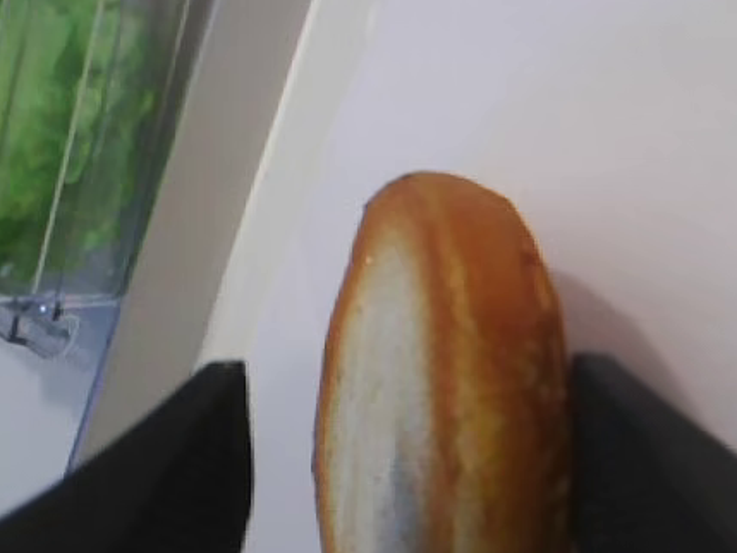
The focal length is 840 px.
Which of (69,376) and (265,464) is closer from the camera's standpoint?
(265,464)

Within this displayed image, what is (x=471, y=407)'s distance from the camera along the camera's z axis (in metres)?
0.118

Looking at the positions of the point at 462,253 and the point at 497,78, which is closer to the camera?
the point at 462,253

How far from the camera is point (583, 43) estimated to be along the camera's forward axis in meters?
0.179

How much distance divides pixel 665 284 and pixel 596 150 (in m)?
0.032

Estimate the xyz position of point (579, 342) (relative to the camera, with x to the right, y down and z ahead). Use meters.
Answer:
(0.044, 0.014, 0.174)

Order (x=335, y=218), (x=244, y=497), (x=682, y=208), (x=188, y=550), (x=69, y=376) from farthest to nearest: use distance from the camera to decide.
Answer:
(x=69, y=376) > (x=335, y=218) > (x=682, y=208) > (x=244, y=497) > (x=188, y=550)

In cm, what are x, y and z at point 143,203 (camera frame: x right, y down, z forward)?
(-6.3, -2.1, 23.9)

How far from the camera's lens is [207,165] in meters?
0.236

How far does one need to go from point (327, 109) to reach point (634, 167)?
9.1cm

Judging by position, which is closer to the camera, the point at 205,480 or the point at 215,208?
the point at 205,480

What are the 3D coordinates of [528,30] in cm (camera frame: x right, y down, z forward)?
(3.6, -5.6, 18.8)

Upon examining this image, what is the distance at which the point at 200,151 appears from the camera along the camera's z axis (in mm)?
234

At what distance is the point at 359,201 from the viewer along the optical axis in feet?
0.716

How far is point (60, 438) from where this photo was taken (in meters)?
0.307

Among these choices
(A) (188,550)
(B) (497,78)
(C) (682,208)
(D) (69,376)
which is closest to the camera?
(A) (188,550)

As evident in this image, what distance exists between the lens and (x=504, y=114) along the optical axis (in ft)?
0.626

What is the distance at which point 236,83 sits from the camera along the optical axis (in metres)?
0.232

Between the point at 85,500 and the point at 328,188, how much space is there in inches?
5.99

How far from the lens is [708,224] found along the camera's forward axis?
15.8 centimetres

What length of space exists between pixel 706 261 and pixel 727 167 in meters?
0.018
